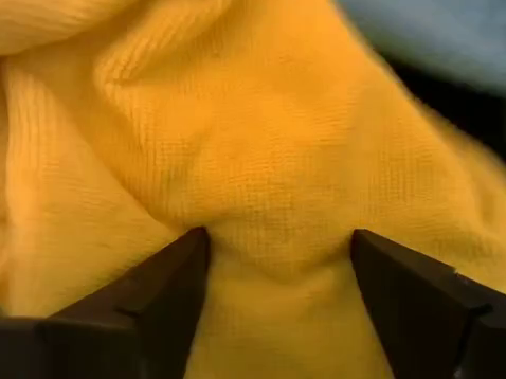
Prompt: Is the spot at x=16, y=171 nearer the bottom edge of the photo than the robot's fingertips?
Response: no

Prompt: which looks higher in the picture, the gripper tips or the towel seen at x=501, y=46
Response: the towel seen at x=501, y=46

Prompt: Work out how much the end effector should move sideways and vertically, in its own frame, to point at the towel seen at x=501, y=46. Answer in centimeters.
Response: right by 7.1 cm, up by 6.2 cm

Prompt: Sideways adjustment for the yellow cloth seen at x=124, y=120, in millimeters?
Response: left by 45 mm

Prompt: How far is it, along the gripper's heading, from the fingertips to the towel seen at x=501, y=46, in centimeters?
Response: 2.2 cm

